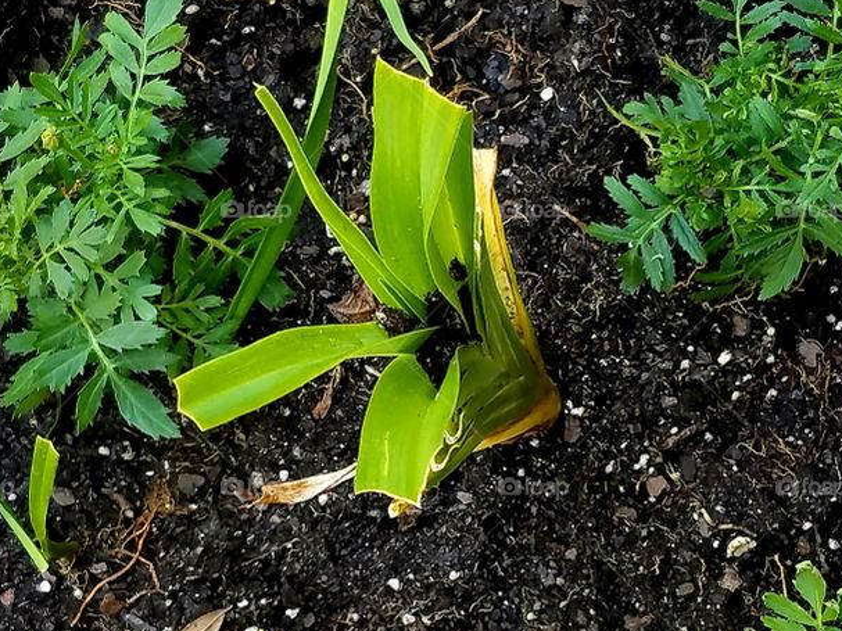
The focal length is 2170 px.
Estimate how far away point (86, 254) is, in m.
0.662
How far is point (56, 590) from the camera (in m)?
0.753
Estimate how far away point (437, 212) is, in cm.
62.2
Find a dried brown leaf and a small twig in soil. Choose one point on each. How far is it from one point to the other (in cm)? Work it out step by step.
Dried brown leaf: at (303, 488), depth ≈ 72.7 cm
Small twig in soil: at (136, 552), depth ≈ 75.4 cm
Difference across the image ≈ 6.5 cm
Depth difference = 75.4 − 72.7 = 2.7 cm
Distance = √(difference across the image² + depth difference²) = √(6.5² + 2.7²) = 7.0 cm
